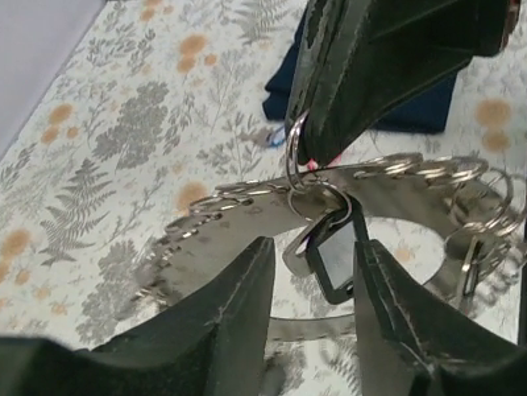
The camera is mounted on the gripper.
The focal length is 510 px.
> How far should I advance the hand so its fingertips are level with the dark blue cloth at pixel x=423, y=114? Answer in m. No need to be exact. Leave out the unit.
0.34
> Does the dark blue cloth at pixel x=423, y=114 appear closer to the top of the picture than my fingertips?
yes
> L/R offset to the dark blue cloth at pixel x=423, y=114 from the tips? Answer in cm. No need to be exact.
right by 11
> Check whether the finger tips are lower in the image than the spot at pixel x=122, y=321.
no
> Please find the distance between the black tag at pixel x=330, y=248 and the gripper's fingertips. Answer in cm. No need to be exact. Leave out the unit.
1
